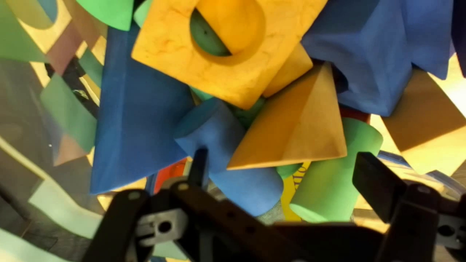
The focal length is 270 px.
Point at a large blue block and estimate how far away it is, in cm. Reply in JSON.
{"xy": [355, 37], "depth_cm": 13.5}
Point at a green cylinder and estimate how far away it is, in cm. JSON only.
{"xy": [322, 203], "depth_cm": 17.0}
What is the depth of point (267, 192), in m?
0.172
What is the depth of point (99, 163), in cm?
15.8
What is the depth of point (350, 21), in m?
0.138
